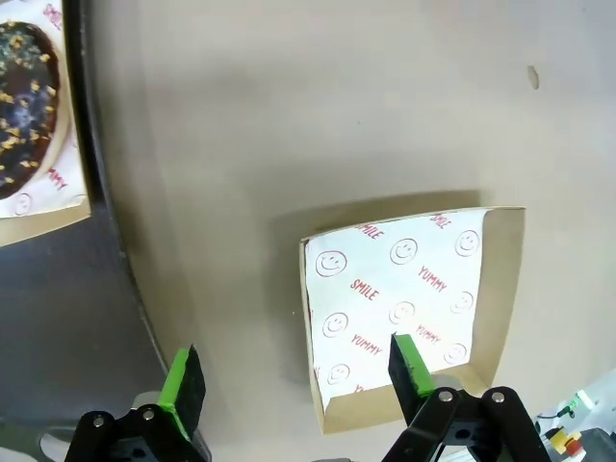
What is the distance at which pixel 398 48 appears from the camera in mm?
163

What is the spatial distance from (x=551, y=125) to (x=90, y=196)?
276 mm

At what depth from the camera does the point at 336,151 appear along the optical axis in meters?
0.177

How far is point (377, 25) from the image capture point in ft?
0.516

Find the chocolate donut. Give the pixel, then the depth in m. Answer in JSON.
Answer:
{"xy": [24, 107], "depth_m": 0.109}

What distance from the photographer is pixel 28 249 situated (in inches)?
6.50

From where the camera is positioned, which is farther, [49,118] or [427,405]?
[49,118]

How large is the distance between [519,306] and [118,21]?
0.325 metres

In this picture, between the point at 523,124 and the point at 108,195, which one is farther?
the point at 523,124

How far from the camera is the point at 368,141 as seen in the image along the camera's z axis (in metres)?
0.178

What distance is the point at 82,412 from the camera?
0.211 metres

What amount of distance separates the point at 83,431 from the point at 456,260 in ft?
0.699

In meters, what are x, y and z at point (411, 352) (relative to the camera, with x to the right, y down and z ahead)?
(0.039, 0.044, 0.122)

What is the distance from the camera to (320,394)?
225mm

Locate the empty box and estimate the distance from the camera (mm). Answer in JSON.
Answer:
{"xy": [414, 308], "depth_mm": 216}

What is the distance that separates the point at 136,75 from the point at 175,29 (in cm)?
3.1

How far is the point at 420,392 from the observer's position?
99 millimetres

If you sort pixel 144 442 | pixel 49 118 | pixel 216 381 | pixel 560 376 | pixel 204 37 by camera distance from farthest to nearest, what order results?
pixel 560 376, pixel 216 381, pixel 204 37, pixel 49 118, pixel 144 442

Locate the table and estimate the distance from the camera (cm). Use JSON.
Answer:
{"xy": [337, 115], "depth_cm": 17.1}

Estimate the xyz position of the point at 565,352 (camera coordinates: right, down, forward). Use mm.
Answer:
(261, 118, 268)
